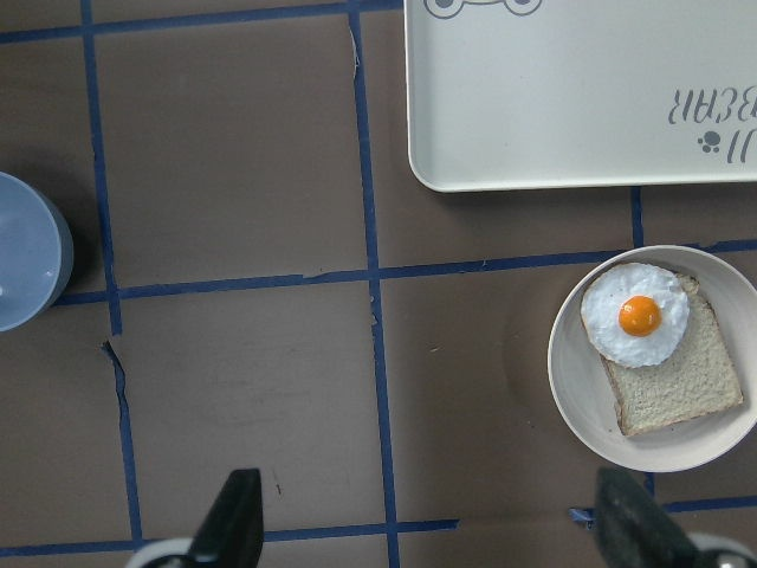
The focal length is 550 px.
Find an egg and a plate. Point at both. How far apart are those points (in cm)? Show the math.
Egg: pixel (634, 307), depth ≈ 46.1 cm
Plate: pixel (687, 444), depth ≈ 48.7 cm
Offset in the image plane ≈ 13.7 cm
Depth offset = 48.7 − 46.1 = 2.6 cm
Distance = √(offset in the image plane² + depth offset²) = √(13.7² + 2.6²) = 13.9 cm
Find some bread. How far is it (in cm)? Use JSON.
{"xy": [694, 383], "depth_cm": 47.9}
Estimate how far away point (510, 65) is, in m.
0.484
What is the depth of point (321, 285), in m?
0.499
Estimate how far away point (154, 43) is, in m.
0.489
